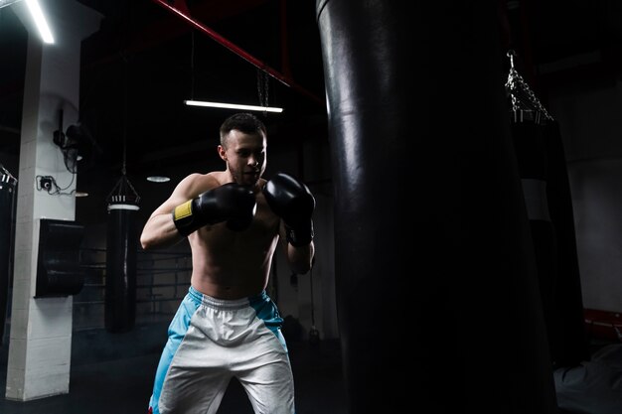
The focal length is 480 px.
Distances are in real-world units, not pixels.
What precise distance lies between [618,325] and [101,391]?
516 centimetres

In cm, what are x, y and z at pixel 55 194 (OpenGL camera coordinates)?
(-228, 12, -429)

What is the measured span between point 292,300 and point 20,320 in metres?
4.37

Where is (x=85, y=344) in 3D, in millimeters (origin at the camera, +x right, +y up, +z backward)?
(-2878, -1754, -6148)

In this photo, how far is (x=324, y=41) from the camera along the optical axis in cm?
92

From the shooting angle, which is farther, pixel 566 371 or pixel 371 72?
pixel 566 371

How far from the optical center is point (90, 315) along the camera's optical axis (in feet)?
33.1

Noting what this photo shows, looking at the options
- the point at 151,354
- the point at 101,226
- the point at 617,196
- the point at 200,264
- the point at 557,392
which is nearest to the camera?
the point at 200,264

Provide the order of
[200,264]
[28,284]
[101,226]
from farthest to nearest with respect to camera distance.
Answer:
1. [101,226]
2. [28,284]
3. [200,264]

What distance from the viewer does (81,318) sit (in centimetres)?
961

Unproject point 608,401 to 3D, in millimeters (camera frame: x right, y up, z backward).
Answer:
(1745, -1142, -2818)

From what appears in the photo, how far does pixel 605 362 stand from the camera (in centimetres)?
346

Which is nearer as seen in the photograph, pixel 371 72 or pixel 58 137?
pixel 371 72

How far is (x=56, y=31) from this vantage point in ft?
14.8

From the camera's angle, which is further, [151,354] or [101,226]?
[101,226]

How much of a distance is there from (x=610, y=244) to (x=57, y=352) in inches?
232

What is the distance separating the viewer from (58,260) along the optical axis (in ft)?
13.5

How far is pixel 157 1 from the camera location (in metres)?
3.22

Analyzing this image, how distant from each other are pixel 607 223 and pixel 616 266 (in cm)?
50

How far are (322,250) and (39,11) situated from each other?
5509 mm

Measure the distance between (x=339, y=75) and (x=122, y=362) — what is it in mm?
5969

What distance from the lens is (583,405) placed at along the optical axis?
286 cm

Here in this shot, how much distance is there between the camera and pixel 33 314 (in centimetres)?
401
